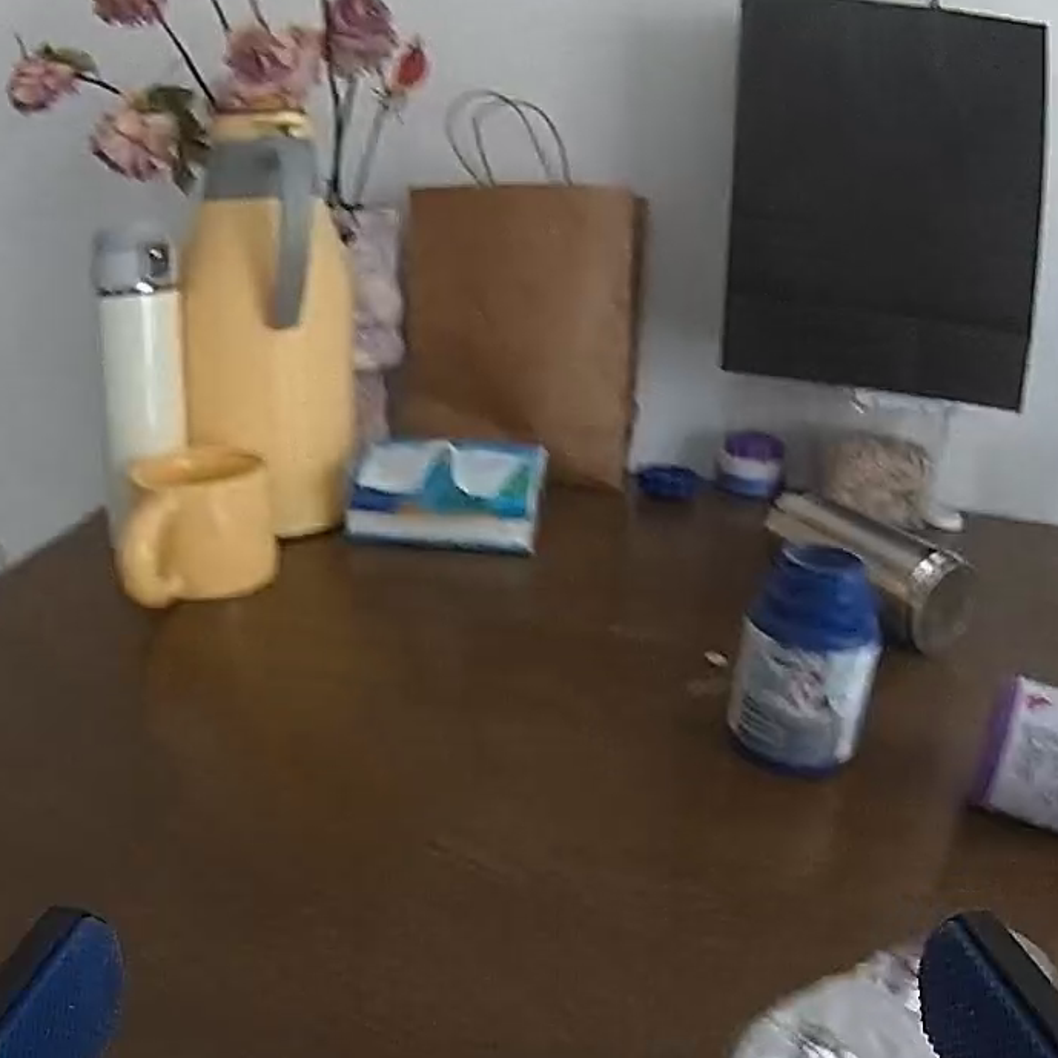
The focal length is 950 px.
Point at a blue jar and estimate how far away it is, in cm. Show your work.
Position in the image: (810, 651)
Edge pixels: (781, 770), (833, 547)
Apparent size = sqrt((833 - 781)^2 + (770 - 547)^2) = 229 px
Physical size: about 10.5 cm
Depth = focal length * physical size / apparent size = 950 * 10.5 / 229 = 43.6 cm
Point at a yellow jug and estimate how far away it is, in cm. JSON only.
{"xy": [263, 255], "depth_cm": 57.6}
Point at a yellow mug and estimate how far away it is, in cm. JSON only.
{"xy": [203, 525], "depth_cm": 55.3}
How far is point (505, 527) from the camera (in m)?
0.653
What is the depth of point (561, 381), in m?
0.792
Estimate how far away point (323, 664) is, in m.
0.508
